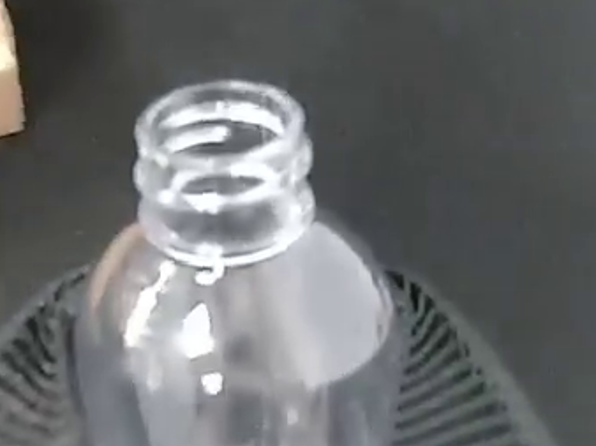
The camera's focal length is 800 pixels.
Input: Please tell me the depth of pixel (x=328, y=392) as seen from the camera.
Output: Roughly 0.107m from the viewpoint.
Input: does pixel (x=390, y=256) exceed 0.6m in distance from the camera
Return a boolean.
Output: False
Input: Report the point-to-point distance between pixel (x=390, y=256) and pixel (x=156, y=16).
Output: About 0.100m.
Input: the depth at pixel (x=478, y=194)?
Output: The camera is 0.251m from pixel (x=478, y=194).
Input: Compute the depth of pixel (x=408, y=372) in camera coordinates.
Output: 0.105m or so.
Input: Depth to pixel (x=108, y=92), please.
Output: Looks like 0.227m.
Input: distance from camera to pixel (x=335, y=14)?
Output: It's about 0.247m away.
